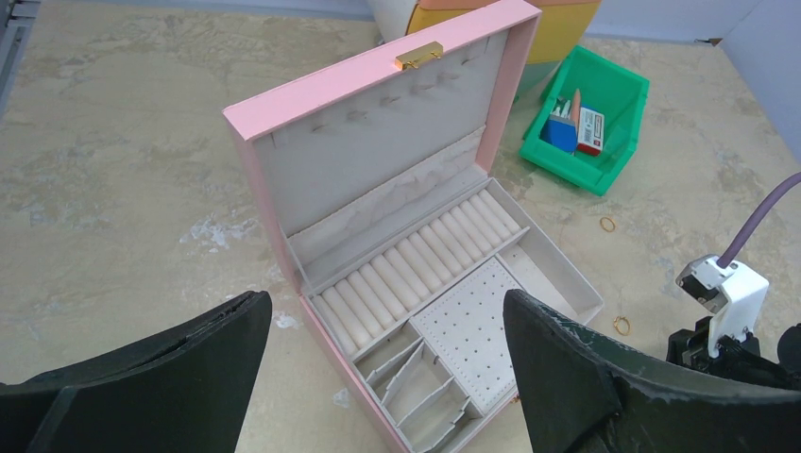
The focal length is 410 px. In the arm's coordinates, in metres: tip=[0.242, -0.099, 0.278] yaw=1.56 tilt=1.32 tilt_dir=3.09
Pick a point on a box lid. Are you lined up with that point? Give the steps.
Box lid: at (337, 131)
Where the gripper would land if it went straight down: (349, 375)
Offset right in the image ≈ -0.025 m
Offset up in the image ≈ 0.128 m
Image right, in the arm's axes = (cos(yaw), sin(yaw)) = (cos(1.56), sin(1.56)) = (0.011, 1.000)
Image up, in the arm's axes = (-sin(yaw), cos(yaw)) = (-1.000, 0.011)
Move = offset right × image right + offset up × image up = -0.025 × (0.011, 1.000) + 0.128 × (-1.000, 0.011) = (-0.128, -0.024) m
New position = tip + move = (0.242, -0.099) + (-0.128, -0.024) = (0.114, -0.123) m
Length of the move = √((-0.128)² + (-0.024)²) = 0.130 m
Lined up (within 0.02 m)? 0.130 ≥ 0.02, so no
